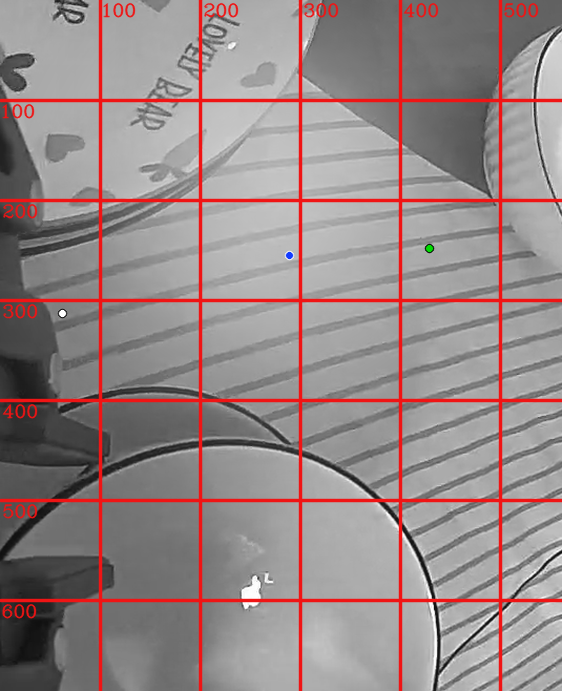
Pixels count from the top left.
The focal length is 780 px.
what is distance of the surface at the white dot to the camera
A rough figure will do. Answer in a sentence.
I'd say 244 millimetres.

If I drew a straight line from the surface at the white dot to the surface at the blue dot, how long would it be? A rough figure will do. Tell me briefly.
About 87 millimetres, straight-line.

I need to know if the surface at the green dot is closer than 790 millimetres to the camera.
yep

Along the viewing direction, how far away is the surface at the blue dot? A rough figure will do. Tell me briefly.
287 millimetres or so.

